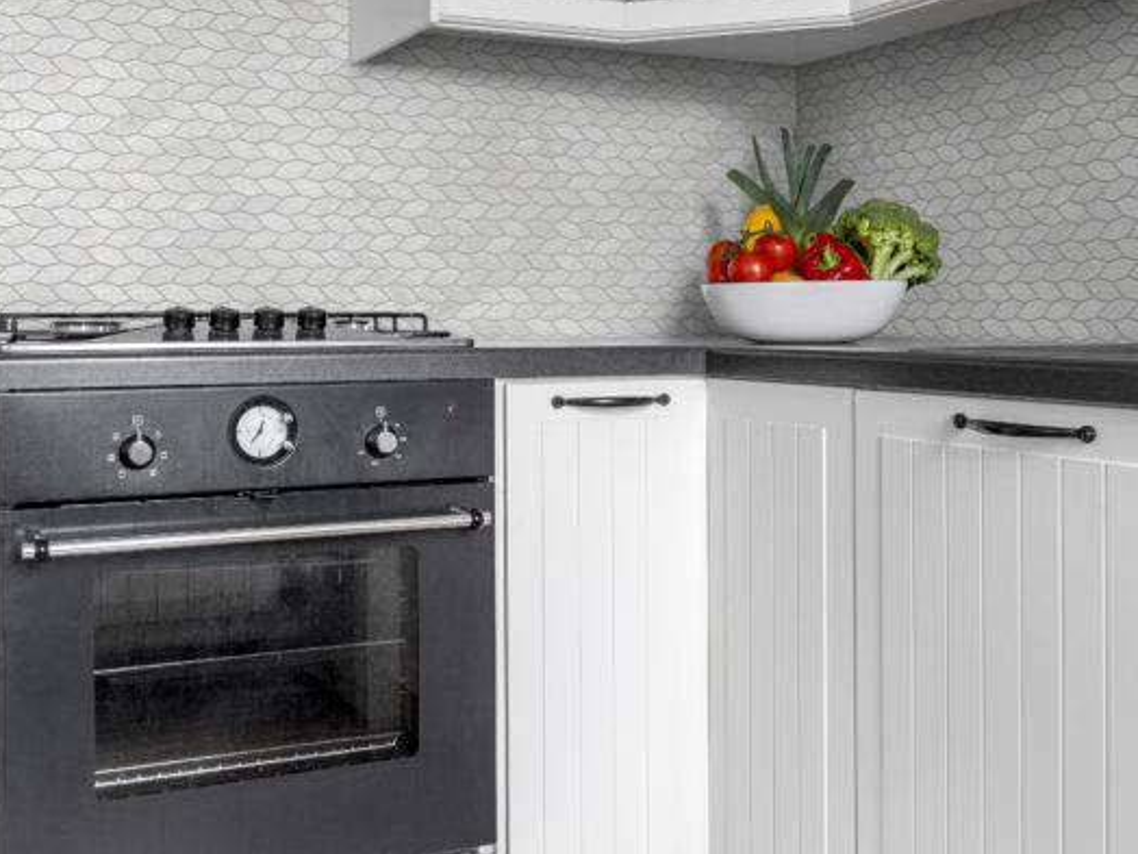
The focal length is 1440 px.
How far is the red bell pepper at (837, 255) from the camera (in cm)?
218.9
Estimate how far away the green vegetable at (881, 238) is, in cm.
223.0
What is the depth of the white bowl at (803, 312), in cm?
217.0
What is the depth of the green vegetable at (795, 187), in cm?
240.4
